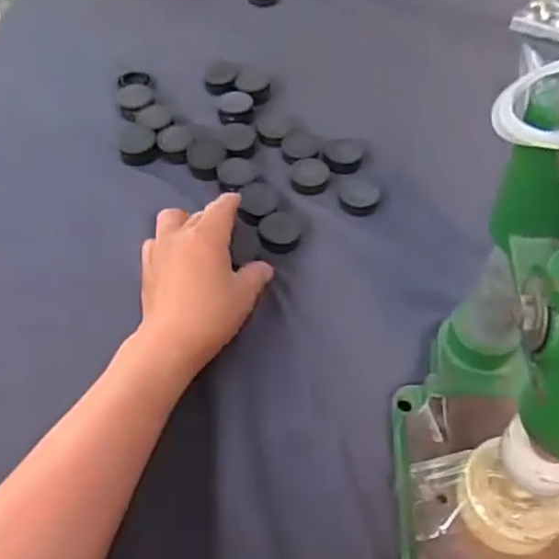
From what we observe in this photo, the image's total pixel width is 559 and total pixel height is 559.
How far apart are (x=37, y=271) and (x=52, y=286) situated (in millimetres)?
17

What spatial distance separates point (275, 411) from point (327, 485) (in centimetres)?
5.7

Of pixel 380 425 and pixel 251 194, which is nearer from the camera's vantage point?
pixel 380 425

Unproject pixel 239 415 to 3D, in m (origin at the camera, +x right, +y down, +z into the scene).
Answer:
(-0.025, 0.086, 0.405)

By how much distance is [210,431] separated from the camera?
0.394 metres

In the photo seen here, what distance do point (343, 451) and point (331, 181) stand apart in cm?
24.2

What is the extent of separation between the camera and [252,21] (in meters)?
0.694

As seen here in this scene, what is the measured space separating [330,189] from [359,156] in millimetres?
40

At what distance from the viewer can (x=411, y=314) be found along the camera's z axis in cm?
45.7

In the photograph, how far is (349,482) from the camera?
388mm

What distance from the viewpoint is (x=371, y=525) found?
0.372m

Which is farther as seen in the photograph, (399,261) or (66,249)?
(66,249)

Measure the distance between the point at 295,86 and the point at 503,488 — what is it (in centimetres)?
44.0

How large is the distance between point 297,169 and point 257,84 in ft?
0.359

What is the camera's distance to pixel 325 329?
17.89 inches

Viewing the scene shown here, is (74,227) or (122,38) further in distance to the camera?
(122,38)

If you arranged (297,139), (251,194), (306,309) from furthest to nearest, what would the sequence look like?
(297,139)
(251,194)
(306,309)

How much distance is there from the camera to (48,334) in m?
0.510

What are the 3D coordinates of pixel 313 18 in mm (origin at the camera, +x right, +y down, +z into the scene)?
(38, -287, 699)

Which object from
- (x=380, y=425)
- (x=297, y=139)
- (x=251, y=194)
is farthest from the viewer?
(x=297, y=139)

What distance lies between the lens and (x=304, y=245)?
0.500m

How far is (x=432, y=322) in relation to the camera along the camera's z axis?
45.0cm

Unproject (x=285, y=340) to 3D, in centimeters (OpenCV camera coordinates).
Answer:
(0.4, 4.3, 44.6)
